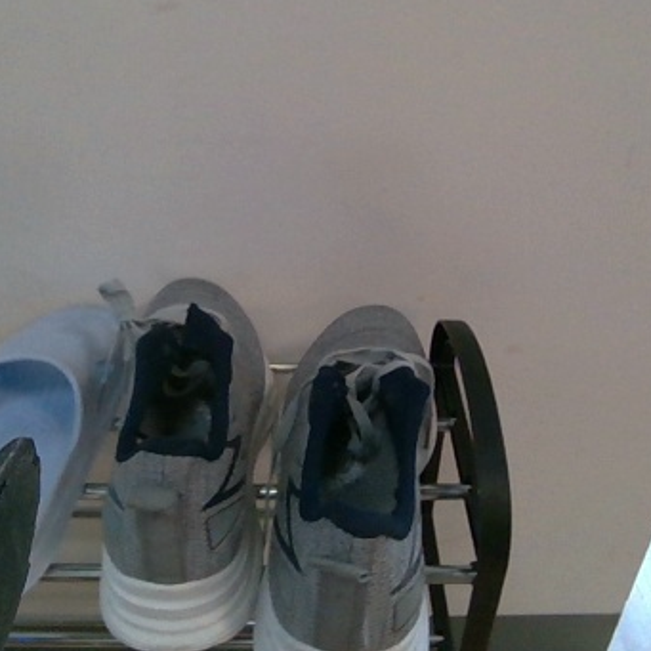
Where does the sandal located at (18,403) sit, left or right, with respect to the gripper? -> Left for the sandal located at (18,403).
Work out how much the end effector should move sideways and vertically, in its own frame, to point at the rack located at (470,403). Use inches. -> The in-plane displacement from the gripper axis to the rack located at (470,403) amounts to 3.2 in to the right and 7.0 in down.
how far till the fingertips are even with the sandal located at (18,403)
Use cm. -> About 25.1 cm, forward only.
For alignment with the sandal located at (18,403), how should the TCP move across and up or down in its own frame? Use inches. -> It's 6.3 in to the left and 7.4 in down in the gripper's frame.
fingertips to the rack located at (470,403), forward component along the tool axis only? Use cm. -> About 23.8 cm along the axis.
